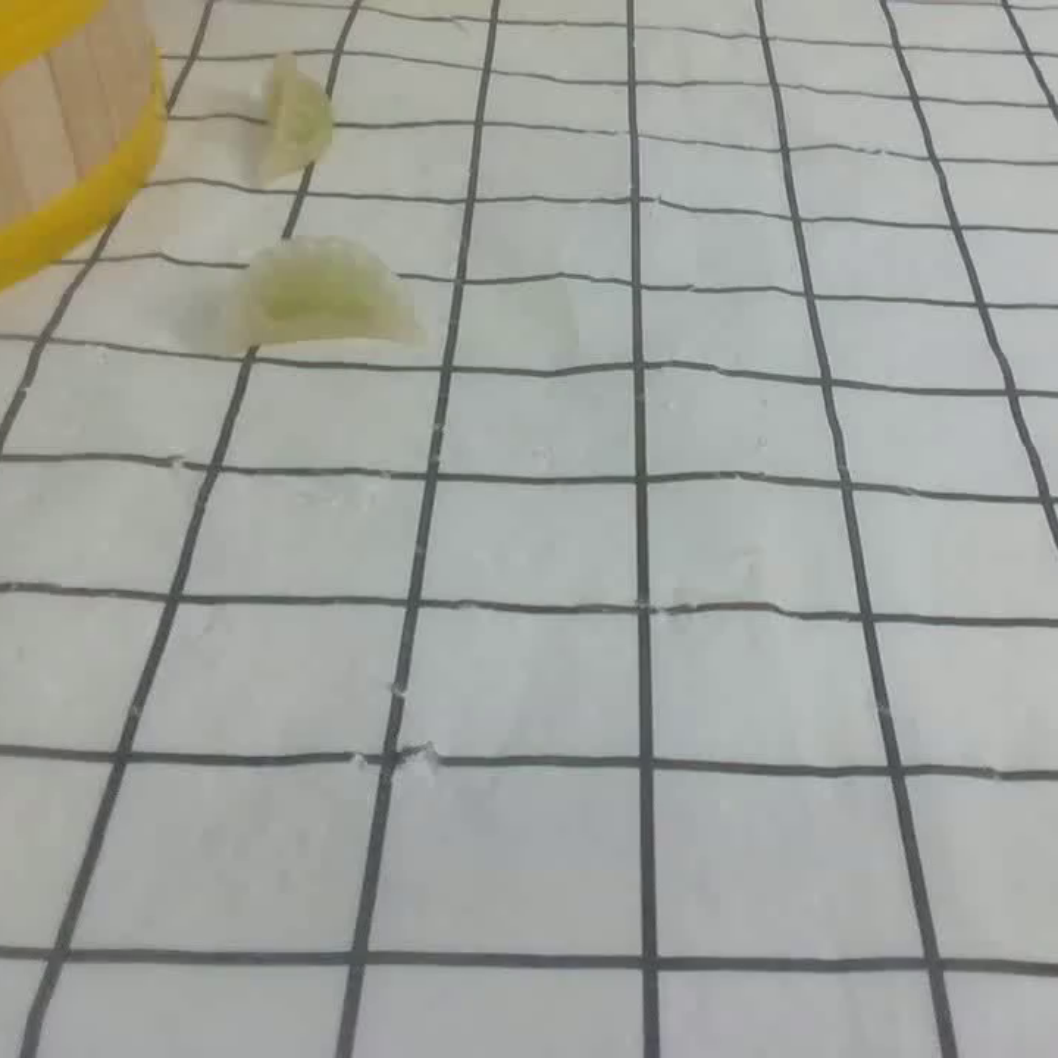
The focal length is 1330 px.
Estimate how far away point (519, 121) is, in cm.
42.9
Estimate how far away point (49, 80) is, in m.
0.34
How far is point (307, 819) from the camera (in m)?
0.24
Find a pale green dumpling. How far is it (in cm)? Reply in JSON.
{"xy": [316, 294], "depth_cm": 35.3}
